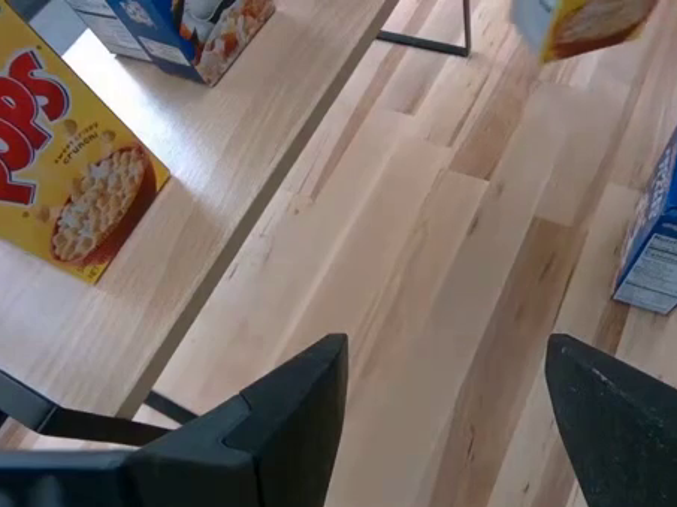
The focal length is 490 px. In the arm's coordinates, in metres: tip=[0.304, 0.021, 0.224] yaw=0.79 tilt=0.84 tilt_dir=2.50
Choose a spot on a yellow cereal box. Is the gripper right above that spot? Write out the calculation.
Yellow cereal box: pixel (42, 171)
Going straight down, the gripper lands at: (482, 468)
Error right in the picture: about -0.169 m
Error up in the picture: about 0.096 m
Picture right, in the arm's axes = (cos(yaw), sin(yaw)) = (cos(0.79), sin(0.79)) = (0.704, 0.710)
Picture up, in the arm's axes = (-sin(yaw), cos(yaw)) = (-0.710, 0.704)
Move = error right * picture right + error up * picture up = -0.169 * (0.704, 0.710) + 0.096 * (-0.710, 0.704) = (-0.187, -0.052) m
New position = tip + move = (0.304, 0.021) + (-0.187, -0.052) = (0.117, -0.031) m
Length of the move = sqrt((-0.187)^2 + (-0.052)^2) = 0.194 m
Lined up (within 0.02 m)? 0.194 >= 0.02, so no
